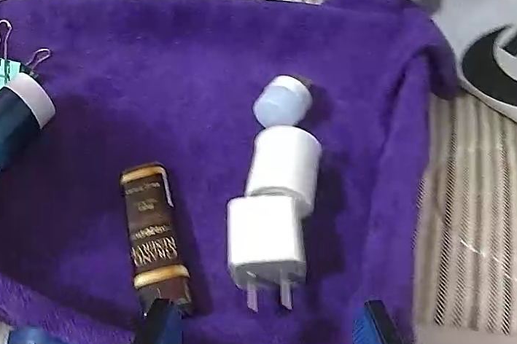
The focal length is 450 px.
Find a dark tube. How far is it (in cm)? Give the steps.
Pixel: (156, 232)
Opposite edges: (128, 241), (175, 235)
Span in the image = sqrt((175 - 128)^2 + (241 - 235)^2) = 47 px
Real span: about 2.1 cm
Distance = focal length * real span / span in the image = 450 * 2.1 / 47 = 20.1 cm
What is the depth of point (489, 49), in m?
0.20
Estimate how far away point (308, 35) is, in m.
0.25
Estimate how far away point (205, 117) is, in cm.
24.0
